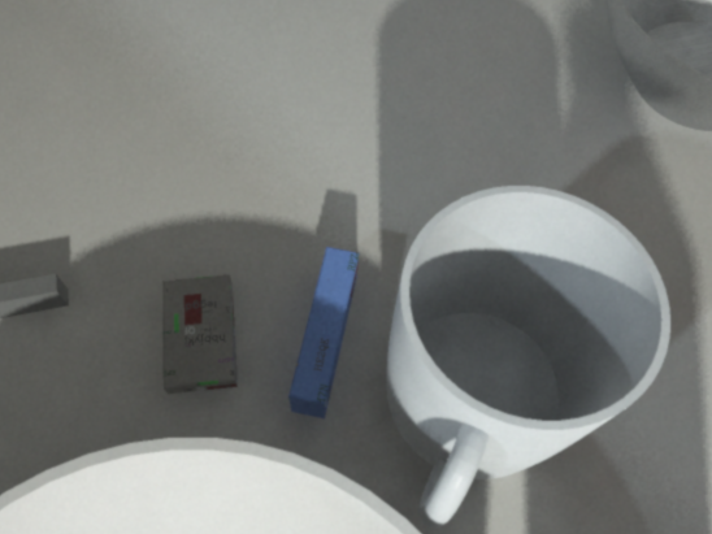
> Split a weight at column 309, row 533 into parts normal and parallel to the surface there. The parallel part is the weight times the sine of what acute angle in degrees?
56
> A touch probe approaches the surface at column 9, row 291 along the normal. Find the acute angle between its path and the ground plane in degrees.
90
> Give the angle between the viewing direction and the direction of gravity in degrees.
28
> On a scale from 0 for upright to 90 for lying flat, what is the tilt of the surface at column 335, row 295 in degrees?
90
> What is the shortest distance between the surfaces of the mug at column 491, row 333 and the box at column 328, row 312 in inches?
0.9
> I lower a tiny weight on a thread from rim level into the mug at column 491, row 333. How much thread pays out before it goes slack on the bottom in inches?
3.9
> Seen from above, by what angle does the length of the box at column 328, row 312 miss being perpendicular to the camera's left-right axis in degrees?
7
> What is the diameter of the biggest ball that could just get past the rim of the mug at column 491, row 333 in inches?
3.3
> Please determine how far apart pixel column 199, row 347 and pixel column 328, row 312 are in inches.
2.5
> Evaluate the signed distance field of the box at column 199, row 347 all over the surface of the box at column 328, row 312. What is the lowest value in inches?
1.1
